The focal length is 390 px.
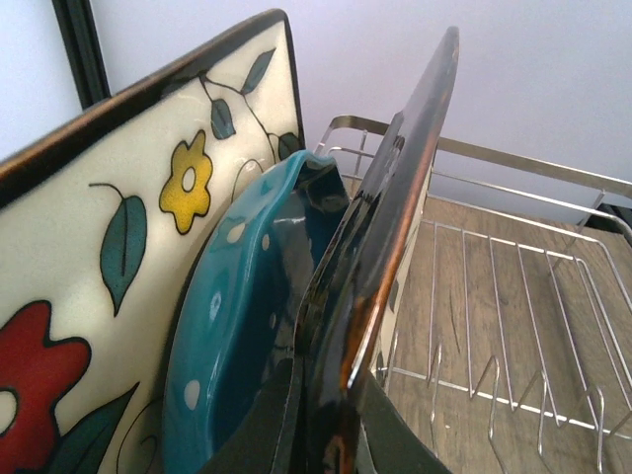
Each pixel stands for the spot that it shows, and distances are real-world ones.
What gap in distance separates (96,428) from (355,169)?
48.4cm

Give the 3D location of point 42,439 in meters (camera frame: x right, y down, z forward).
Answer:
(-0.062, 0.045, 0.086)

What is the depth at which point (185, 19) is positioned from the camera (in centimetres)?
46.6

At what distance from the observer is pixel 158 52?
1.632 feet

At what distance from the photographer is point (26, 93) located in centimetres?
43.3

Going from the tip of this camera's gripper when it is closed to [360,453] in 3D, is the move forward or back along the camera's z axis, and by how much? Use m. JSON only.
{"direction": "back", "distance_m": 0.036}

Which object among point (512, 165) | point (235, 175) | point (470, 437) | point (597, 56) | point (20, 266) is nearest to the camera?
point (20, 266)

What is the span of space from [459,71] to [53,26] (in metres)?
0.48

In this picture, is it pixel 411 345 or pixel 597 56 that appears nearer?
pixel 411 345

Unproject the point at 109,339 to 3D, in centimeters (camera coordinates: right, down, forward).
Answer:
(-5.6, 2.6, 10.2)

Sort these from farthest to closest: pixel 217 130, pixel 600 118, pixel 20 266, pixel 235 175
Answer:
pixel 600 118, pixel 235 175, pixel 217 130, pixel 20 266

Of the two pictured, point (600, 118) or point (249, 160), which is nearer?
point (249, 160)

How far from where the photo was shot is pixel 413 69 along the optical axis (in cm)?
46.3

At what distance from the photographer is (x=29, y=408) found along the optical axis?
8.2 centimetres

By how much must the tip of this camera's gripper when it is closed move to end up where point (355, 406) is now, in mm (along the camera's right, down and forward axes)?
(6, -5, -26)

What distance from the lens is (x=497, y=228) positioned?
475 millimetres

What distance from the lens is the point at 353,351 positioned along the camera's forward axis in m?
0.08

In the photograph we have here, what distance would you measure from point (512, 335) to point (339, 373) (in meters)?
0.34

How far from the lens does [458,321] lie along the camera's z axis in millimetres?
359

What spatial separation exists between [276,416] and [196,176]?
0.09m

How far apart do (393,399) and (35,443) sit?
25.3 cm

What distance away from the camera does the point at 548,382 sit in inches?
12.61

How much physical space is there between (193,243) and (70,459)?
70 millimetres

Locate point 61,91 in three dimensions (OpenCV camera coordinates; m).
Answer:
(-0.328, -0.189, 0.485)

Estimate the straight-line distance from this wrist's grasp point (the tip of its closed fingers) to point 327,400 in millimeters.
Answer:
21

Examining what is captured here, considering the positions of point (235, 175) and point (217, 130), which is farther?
point (235, 175)

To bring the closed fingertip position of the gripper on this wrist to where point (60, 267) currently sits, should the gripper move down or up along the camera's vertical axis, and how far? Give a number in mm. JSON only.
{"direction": "up", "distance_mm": 29}
